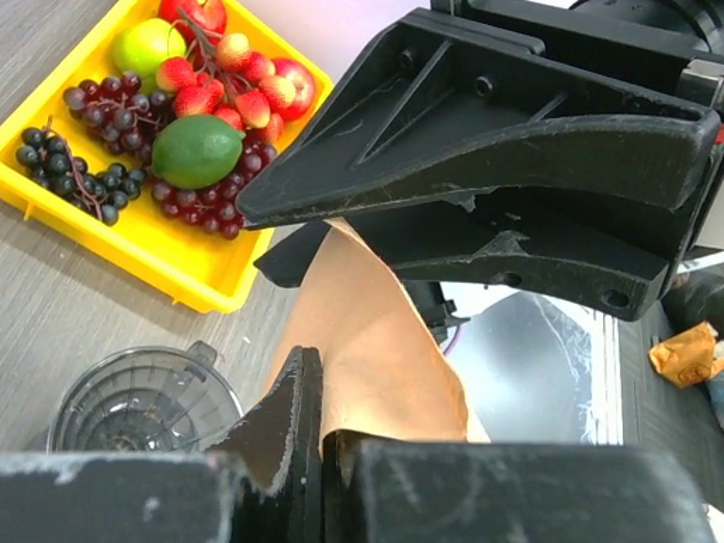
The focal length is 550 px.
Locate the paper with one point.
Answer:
(367,329)

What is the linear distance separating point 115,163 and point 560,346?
0.739 meters

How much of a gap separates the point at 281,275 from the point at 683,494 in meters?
0.155

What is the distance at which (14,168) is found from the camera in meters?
0.451

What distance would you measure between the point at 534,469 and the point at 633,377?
3.003 meters

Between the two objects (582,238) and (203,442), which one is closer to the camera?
(582,238)

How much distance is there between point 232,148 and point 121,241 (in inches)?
5.35

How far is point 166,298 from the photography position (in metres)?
0.532

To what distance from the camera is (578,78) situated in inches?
5.58

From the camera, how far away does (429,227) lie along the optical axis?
182 mm

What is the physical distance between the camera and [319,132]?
174mm

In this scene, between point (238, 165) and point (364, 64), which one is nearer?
point (364, 64)

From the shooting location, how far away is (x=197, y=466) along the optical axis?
3.3cm

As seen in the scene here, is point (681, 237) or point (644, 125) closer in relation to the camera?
point (644, 125)

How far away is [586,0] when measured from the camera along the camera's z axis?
0.188 meters

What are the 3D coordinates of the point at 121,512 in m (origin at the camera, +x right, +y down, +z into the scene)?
(-0.014, 0.014, 0.030)

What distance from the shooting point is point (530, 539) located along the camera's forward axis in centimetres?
3.1

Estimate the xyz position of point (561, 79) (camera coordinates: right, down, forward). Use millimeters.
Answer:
(51, -49, 145)
